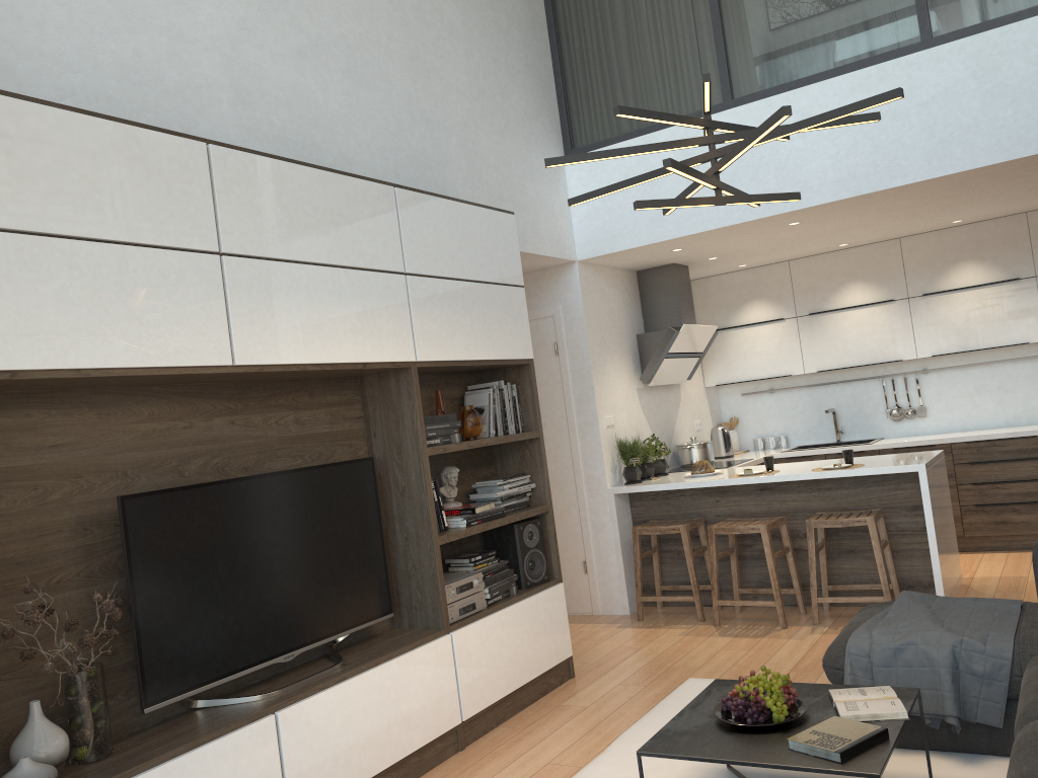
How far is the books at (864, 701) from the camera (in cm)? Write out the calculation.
Opposite edges: (834, 705), (902, 702)
True size ≈ 21.5 cm
Apparent size = √((902 - 834)² + (705 - 702)²) = 68 px
Focal length ≈ 900 px
Distance from the camera = focal length × true size / apparent size = 900 × 21.5 / 68 = 284.6 cm
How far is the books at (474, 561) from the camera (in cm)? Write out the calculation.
Opposite edges: (448, 565), (495, 557)
True size ≈ 23.4 cm
Apparent size = √((495 - 448)² + (565 - 557)²) = 48 px
Distance from the camera = focal length × true size / apparent size = 900 × 23.4 / 48 = 438.8 cm
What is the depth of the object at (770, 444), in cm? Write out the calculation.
Opposite edges: (753, 444), (787, 442)
True size ≈ 29.5 cm
Apparent size = √((787 - 753)² + (444 - 442)²) = 34 px
Distance from the camera = focal length × true size / apparent size = 900 × 29.5 / 34 = 780.9 cm
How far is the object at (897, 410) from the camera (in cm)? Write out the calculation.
Opposite edges: (893, 377), (900, 421)
True size ≈ 35.4 cm
Apparent size = √((900 - 893)² + (421 - 377)²) = 45 px
Distance from the camera = focal length × true size / apparent size = 900 × 35.4 / 45 = 708.0 cm
